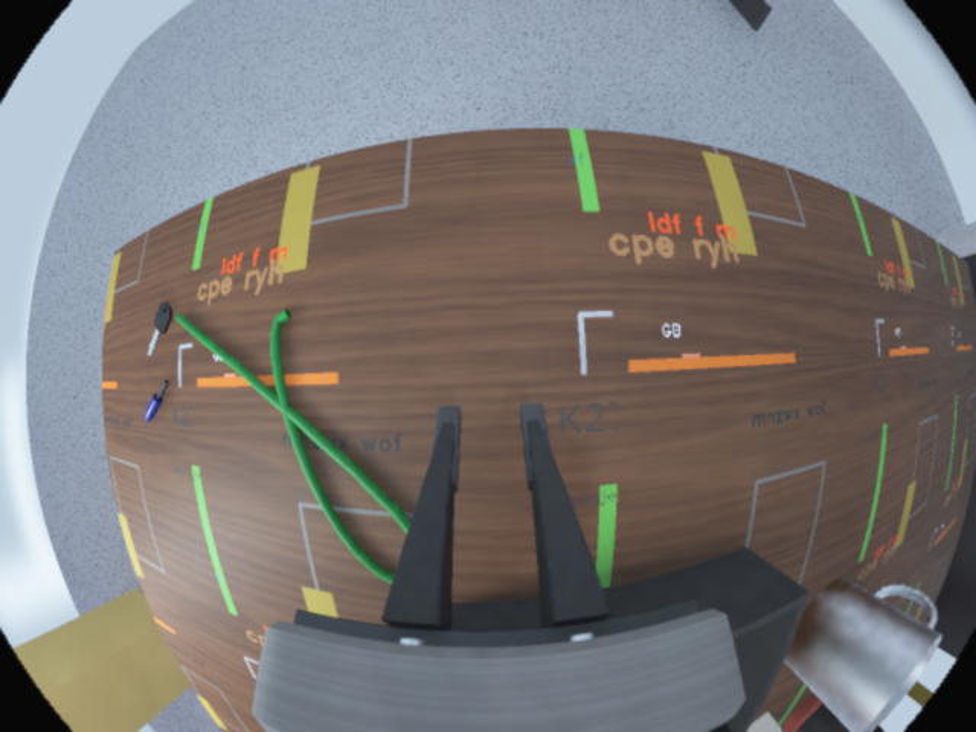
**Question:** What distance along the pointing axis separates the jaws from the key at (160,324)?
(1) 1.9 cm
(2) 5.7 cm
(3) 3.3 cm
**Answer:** (2)

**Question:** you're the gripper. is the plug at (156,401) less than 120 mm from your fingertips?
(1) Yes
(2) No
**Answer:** (2)

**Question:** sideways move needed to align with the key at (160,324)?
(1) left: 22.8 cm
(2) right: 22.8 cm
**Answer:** (1)

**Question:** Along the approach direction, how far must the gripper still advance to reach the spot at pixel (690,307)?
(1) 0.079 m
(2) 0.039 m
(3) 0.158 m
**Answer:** (2)

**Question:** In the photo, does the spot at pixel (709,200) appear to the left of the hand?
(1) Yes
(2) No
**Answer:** (2)

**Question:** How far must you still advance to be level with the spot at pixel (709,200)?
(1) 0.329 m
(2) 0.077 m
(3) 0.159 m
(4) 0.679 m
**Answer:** (2)

